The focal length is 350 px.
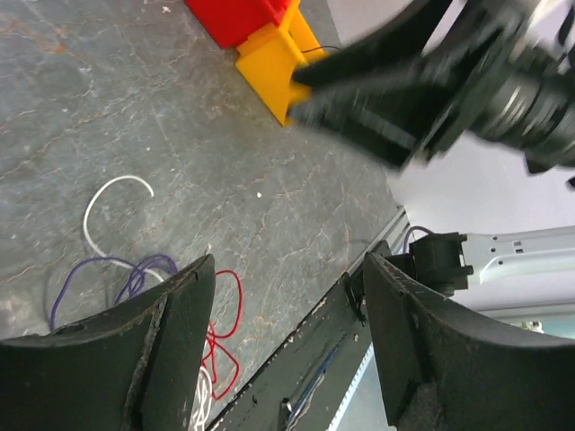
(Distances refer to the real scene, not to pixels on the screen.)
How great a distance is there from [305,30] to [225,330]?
40.7 centimetres

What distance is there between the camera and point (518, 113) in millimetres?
209

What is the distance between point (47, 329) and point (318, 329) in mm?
291

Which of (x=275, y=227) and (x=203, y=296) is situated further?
(x=275, y=227)

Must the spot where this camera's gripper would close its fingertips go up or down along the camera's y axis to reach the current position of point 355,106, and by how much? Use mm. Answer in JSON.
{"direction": "up", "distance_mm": 83}

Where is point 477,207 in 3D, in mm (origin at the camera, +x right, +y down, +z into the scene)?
(407, -19, 772)

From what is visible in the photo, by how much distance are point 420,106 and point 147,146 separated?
207mm

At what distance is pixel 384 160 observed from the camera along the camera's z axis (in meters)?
0.226

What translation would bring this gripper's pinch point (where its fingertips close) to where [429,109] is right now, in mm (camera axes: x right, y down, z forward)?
(80, -81, 52)

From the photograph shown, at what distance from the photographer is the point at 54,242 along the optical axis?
211mm

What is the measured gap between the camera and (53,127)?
0.742 ft

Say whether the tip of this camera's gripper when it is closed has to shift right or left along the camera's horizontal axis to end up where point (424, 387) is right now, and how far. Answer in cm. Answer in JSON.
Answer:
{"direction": "right", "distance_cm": 3.3}

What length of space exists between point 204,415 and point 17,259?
0.171 metres

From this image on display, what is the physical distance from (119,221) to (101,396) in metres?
0.210

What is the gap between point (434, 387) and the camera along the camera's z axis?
0.245 feet

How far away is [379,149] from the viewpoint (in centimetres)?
22.3

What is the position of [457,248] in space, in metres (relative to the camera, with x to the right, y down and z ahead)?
(0.227, 0.044, 0.484)

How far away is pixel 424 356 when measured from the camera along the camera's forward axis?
80 mm

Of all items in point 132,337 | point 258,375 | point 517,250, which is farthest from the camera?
point 517,250

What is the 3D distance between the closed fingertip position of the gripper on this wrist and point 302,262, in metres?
0.282

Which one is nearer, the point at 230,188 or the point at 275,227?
the point at 230,188

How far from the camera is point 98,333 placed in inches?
2.70

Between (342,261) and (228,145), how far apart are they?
24.8 cm

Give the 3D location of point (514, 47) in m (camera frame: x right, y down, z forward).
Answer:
(0.107, -0.082, 0.168)

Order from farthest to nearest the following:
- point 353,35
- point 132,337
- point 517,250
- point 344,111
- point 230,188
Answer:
point 353,35
point 517,250
point 230,188
point 344,111
point 132,337

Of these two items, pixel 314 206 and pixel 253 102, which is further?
pixel 314 206

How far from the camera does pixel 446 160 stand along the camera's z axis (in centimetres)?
75.2
